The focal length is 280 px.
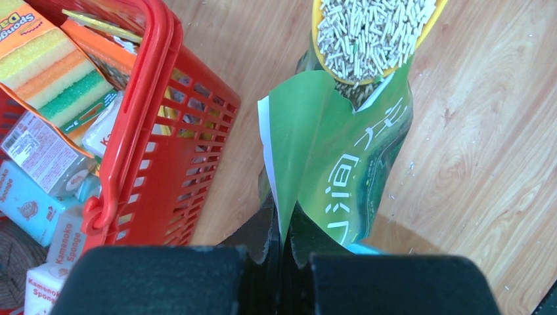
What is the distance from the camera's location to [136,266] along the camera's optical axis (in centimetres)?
3.2

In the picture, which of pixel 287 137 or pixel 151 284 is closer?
pixel 151 284

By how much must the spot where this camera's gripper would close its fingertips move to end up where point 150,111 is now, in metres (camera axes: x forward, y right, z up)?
(0.043, -0.089, 0.051)

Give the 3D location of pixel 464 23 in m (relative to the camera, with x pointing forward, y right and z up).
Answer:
(0.348, 0.224, 0.169)

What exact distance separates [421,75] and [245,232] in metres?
0.36

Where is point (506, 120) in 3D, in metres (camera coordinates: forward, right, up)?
(0.343, 0.273, 0.049)

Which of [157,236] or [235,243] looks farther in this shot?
[157,236]

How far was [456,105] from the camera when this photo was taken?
0.35 m

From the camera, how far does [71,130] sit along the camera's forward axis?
29.6 cm

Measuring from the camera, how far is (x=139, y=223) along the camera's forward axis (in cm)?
26.0

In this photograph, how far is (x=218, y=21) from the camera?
0.42 metres

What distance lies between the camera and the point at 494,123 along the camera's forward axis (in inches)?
13.63

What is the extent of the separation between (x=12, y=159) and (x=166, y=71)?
1.130 ft

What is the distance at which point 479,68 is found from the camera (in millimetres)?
347

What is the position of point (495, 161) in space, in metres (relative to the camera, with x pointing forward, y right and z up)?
(0.348, 0.262, -0.001)

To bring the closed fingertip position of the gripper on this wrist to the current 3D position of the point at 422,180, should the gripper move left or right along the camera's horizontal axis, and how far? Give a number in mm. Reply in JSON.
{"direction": "right", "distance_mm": 181}

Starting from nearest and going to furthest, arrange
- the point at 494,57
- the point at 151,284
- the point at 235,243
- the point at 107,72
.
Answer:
the point at 151,284 < the point at 235,243 < the point at 107,72 < the point at 494,57

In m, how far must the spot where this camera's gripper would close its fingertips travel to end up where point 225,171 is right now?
0.29

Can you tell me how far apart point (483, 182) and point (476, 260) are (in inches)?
3.96

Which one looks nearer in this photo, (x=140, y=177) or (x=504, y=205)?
(x=140, y=177)

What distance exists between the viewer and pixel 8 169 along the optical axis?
36.8 cm

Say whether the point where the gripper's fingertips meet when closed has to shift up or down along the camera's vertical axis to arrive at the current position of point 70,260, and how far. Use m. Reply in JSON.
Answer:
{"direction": "down", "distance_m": 0.098}

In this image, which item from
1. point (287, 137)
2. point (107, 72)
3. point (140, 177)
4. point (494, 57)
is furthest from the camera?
point (494, 57)

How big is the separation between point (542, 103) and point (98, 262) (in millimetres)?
454

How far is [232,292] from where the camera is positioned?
0.03 meters

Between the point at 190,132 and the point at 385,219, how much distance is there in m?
0.27

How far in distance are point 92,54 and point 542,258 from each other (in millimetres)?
560
